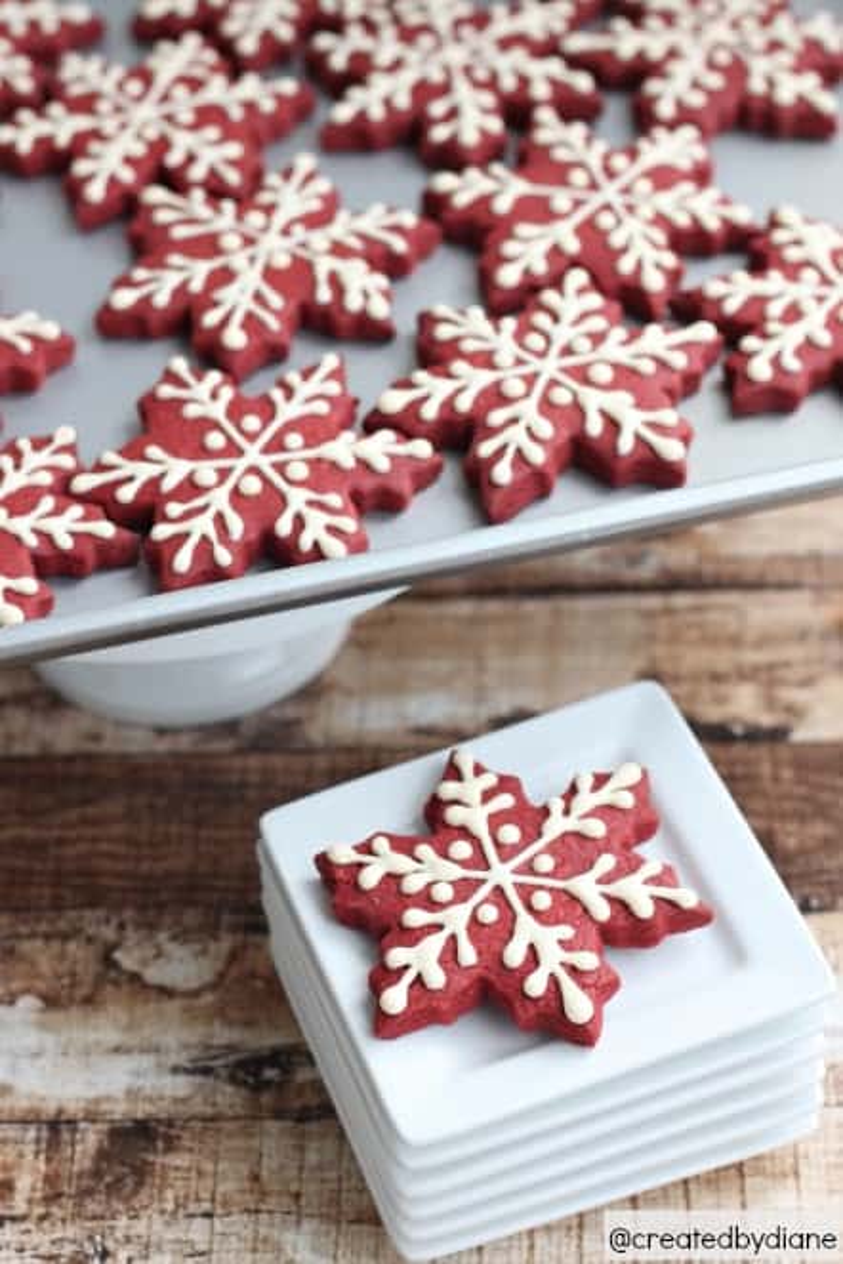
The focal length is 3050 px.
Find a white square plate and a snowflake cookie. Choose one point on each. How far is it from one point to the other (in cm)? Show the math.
White square plate: at (655, 980), depth ≈ 85.4 cm
Snowflake cookie: at (512, 900), depth ≈ 85.8 cm
Difference in the image plane ≈ 4.6 cm
Depth difference = 85.8 - 85.4 = 0.4 cm
Straight-line distance = √(difference in the image plane² + depth difference²) = √(4.6² + 0.4²) = 4.6 cm
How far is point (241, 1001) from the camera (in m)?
0.935
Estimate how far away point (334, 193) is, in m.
1.002
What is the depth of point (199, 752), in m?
1.008
